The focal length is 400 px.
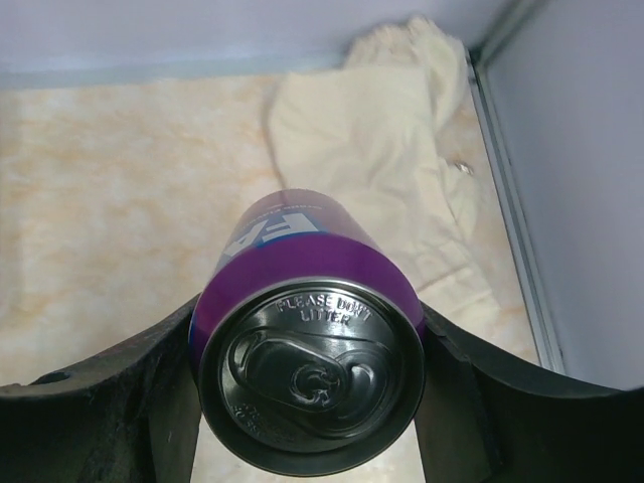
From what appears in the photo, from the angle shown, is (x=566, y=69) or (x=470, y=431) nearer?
(x=470, y=431)

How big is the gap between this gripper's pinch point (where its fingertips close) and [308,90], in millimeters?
319

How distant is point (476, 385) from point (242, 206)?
39.6 centimetres

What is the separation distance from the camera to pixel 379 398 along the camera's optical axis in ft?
0.32

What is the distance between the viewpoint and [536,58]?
0.47m

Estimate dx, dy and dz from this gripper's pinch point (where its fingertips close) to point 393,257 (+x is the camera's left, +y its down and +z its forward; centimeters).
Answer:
(-7.9, -0.7, 26.4)

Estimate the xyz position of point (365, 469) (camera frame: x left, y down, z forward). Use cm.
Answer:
(-4.6, 23.5, 40.9)

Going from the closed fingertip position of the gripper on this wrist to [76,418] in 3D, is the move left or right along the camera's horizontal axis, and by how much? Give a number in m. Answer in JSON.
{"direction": "left", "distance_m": 0.030}

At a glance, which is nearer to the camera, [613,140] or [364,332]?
[364,332]

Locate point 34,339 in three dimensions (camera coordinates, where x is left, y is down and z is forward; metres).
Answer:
(0.289, 0.095, 0.392)

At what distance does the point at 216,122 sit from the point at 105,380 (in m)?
0.44

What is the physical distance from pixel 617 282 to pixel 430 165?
0.750ft

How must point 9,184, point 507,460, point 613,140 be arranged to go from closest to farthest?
point 507,460 → point 613,140 → point 9,184

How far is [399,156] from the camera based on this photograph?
1.370 ft

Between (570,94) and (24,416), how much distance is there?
1.735ft

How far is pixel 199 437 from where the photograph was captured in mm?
111

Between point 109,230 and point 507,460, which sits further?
point 109,230

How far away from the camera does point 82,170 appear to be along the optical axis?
16.93 inches

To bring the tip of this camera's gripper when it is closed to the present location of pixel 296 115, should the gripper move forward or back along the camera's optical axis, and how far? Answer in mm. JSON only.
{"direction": "forward", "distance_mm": 272}

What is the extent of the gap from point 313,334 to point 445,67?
452mm

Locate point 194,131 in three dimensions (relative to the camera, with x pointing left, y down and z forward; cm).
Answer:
(14.8, -13.2, 45.6)

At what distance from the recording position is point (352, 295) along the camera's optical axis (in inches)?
3.55

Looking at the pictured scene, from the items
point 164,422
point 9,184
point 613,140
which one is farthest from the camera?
point 9,184

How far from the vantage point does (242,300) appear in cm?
9.0

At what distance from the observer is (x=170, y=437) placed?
8.8cm

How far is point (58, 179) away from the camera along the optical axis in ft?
1.39

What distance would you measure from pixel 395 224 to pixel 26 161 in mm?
406
